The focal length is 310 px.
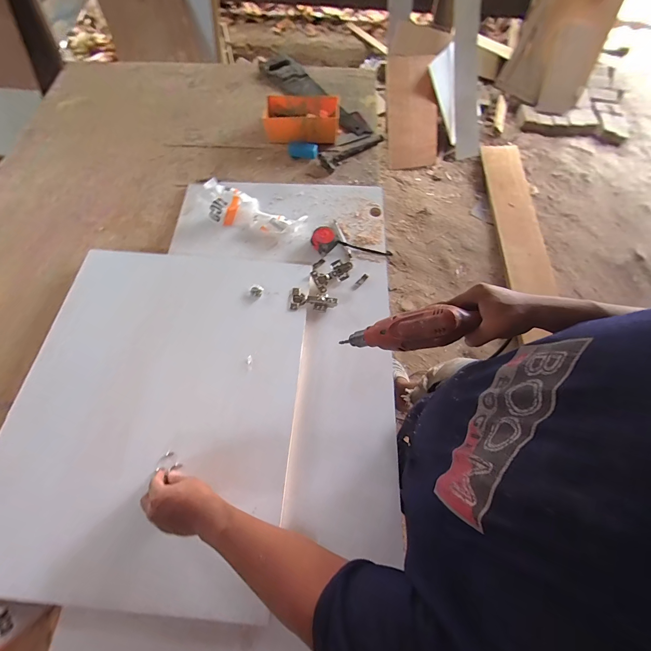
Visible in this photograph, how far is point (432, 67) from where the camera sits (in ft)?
6.30

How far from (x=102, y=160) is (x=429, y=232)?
1748mm

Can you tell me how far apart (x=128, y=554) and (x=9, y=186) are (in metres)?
1.16

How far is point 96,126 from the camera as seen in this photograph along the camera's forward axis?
1065 millimetres

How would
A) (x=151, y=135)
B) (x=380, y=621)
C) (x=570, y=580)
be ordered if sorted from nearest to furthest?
1. (x=570, y=580)
2. (x=380, y=621)
3. (x=151, y=135)

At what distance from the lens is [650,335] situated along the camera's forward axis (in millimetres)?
246

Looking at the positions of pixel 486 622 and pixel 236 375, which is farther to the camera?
pixel 236 375

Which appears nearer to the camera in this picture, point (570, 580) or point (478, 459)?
point (570, 580)

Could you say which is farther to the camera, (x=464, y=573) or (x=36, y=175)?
(x=36, y=175)

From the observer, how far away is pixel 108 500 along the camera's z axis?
1.876ft

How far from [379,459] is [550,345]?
1.315 feet

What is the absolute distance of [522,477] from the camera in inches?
9.69

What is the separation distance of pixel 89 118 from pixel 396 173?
1760 millimetres

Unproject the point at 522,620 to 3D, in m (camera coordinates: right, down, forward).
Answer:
(0.122, 0.183, 0.191)

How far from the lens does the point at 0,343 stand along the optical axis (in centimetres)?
73.8

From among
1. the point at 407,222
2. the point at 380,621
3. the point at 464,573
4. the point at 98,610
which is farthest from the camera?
the point at 407,222

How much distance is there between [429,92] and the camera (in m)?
2.02

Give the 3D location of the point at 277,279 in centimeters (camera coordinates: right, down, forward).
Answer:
(-11.9, -11.5, 77.1)

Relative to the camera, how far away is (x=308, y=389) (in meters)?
0.68

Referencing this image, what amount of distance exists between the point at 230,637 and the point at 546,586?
54.9 centimetres

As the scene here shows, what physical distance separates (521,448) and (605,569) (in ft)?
0.33

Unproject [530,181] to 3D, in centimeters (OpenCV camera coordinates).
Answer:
(147.3, -103.4, 220.7)

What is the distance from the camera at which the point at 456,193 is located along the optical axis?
2158 millimetres
